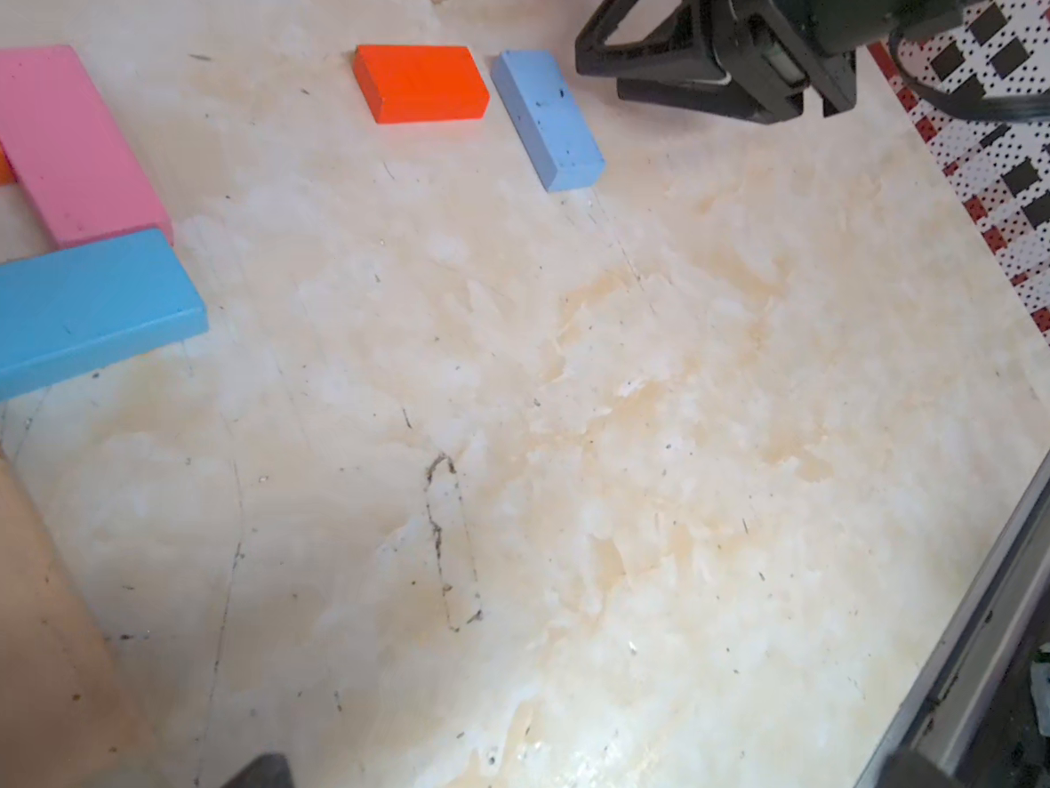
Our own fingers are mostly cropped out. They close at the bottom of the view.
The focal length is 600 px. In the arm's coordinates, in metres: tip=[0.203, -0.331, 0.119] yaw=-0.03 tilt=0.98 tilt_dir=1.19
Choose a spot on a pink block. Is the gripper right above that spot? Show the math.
Pink block: pixel (62, 140)
Where the gripper would land: (425, 765)
Offset right in the picture ≈ -0.128 m
Offset up in the picture ≈ 0.155 m
Picture right, in the arm's axes = (cos(yaw), sin(yaw)) = (cos(-0.03), sin(-0.03)) = (1.000, -0.030)
Picture up, in the arm's axes = (-sin(yaw), cos(yaw)) = (0.030, 1.000)
Move = offset right × picture right + offset up × picture up = -0.128 × (1.000, -0.030) + 0.155 × (0.030, 1.000) = (-0.123, 0.159) m
New position = tip + move = (0.203, -0.331) + (-0.123, 0.159) = (0.080, -0.172) m
Distance to move = √((-0.123)² + 0.159²) = 0.201 m
Lined up (within 0.02 m)? 0.201 ≥ 0.02, so no
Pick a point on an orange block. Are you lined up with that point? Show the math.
Orange block: pixel (418, 81)
Where the gripper would land: (425, 765)
Offset right in the picture ≈ -0.034 m
Offset up in the picture ≈ 0.236 m
Picture right, in the arm's axes = (cos(yaw), sin(yaw)) = (cos(-0.03), sin(-0.03)) = (1.000, -0.030)
Picture up, in the arm's axes = (-sin(yaw), cos(yaw)) = (0.030, 1.000)
Move = offset right × picture right + offset up × picture up = -0.034 × (1.000, -0.030) + 0.236 × (0.030, 1.000) = (-0.027, 0.237) m
New position = tip + move = (0.203, -0.331) + (-0.027, 0.237) = (0.176, -0.094) m
Distance to move = √((-0.027)² + 0.237²) = 0.239 m
Lined up (within 0.02 m)? 0.239 ≥ 0.02, so no
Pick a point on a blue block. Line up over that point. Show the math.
Blue block: pixel (33, 322)
Where the gripper would land: (425, 765)
Offset right in the picture ≈ -0.119 m
Offset up in the picture ≈ 0.101 m
Picture right, in the arm's axes = (cos(yaw), sin(yaw)) = (cos(-0.03), sin(-0.03)) = (1.000, -0.030)
Picture up, in the arm's axes = (-sin(yaw), cos(yaw)) = (0.030, 1.000)
Move = offset right × picture right + offset up × picture up = -0.119 × (1.000, -0.030) + 0.101 × (0.030, 1.000) = (-0.116, 0.105) m
New position = tip + move = (0.203, -0.331) + (-0.116, 0.105) = (0.087, -0.226) m
Distance to move = √((-0.116)² + 0.105²) = 0.156 m
Lined up already (within 0.02 m)? 0.156 ≥ 0.02, so no
